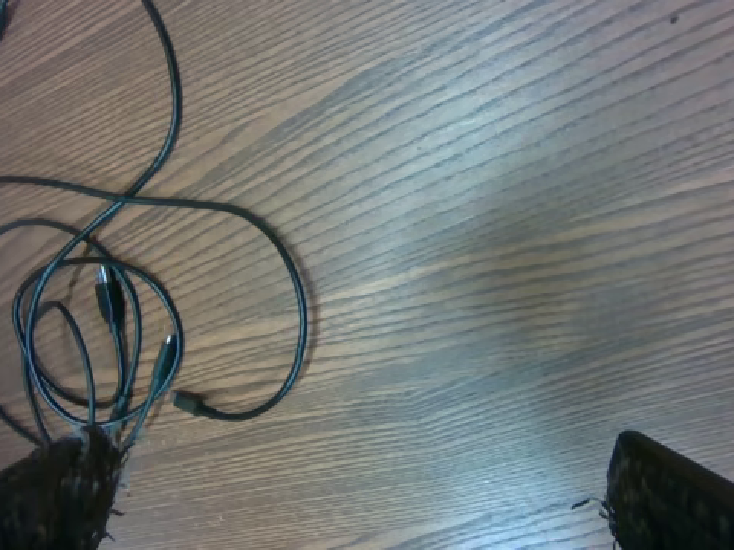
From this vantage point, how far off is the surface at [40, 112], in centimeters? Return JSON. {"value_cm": 35}
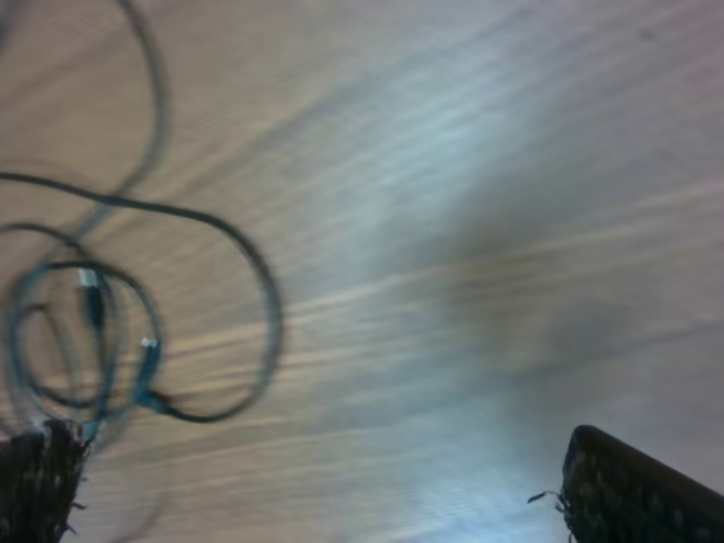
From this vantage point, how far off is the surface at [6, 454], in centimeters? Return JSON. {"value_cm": 7}
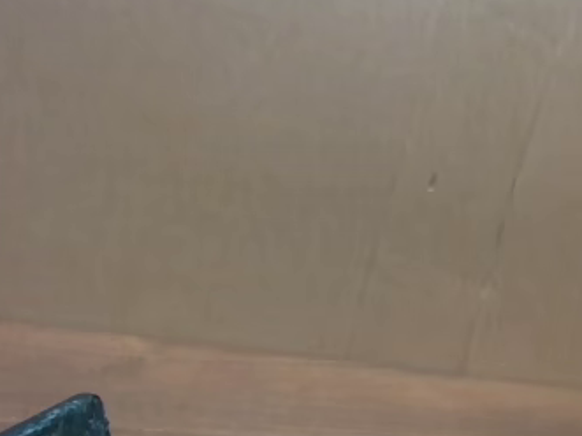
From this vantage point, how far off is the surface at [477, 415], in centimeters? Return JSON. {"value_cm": 59}
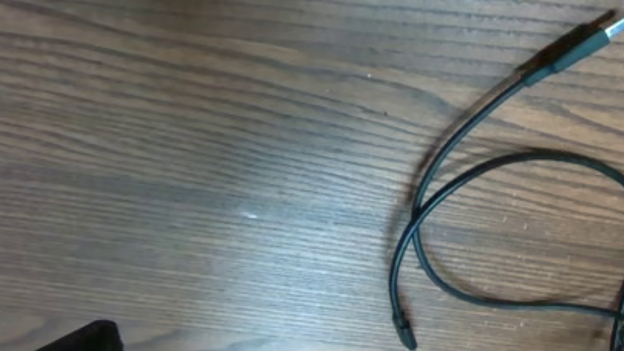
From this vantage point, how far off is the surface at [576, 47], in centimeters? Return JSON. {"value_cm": 20}
